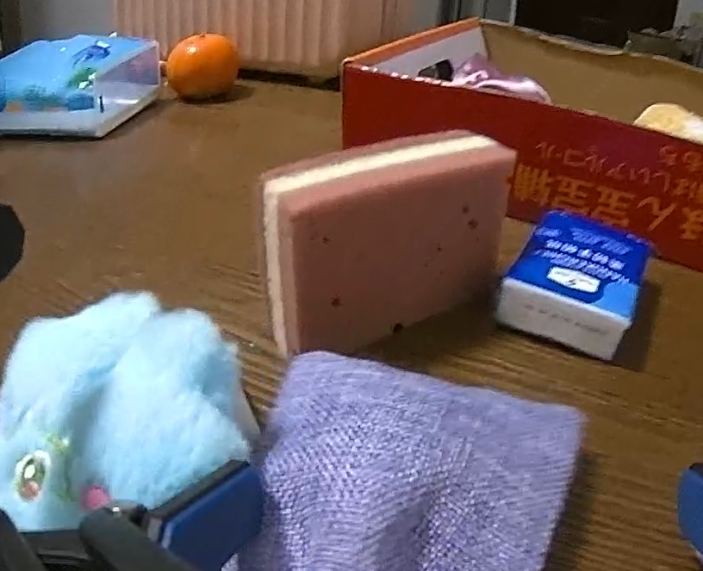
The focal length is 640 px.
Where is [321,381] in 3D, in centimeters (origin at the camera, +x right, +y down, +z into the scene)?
(-0.8, 2.5, 16.6)

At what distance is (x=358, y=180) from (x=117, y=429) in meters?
0.114

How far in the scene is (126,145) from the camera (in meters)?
0.444

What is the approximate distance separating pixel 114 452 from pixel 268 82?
47.9 cm

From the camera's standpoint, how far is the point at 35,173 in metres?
0.408

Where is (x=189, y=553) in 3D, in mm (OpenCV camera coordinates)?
(-29, 45, 100)

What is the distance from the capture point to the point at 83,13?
346.5 cm

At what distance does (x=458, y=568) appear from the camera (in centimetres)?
13.1

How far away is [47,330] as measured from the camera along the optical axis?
178 millimetres

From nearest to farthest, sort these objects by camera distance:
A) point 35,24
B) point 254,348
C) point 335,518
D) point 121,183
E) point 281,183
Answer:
point 335,518, point 281,183, point 254,348, point 121,183, point 35,24

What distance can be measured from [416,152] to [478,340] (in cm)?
7.9

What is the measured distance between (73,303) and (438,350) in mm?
167

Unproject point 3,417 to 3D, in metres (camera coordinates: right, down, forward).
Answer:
(-0.100, 0.035, 0.160)

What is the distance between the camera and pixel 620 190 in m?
0.302

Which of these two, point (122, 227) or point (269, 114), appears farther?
point (269, 114)

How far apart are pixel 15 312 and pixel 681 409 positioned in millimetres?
291

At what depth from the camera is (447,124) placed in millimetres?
333

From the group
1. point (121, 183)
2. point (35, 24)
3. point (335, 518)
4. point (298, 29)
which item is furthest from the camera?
point (35, 24)

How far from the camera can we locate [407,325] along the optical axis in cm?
26.1

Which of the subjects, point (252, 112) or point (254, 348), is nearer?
point (254, 348)

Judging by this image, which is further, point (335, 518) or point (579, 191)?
point (579, 191)

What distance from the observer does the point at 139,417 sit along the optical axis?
0.152 metres

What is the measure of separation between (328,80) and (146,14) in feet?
0.693
